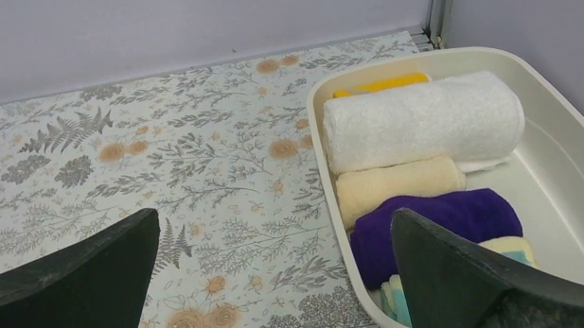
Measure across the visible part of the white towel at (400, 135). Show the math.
True span ≈ 21.1 cm
Endpoints: (328, 149), (522, 112)
Span in pixels = √((522 − 328)² + (149 − 112)²) = 197 px
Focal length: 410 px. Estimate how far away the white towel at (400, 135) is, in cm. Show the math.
Distance from the camera = focal length × true span / span in pixels = 410 × 21.1 / 197 = 43.9 cm
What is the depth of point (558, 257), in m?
0.409
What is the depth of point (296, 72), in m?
0.686
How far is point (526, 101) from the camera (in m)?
0.488
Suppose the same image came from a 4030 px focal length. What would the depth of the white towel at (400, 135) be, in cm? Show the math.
Distance from the camera = focal length × true span / span in pixels = 4030 × 21.1 / 197 = 431.6 cm
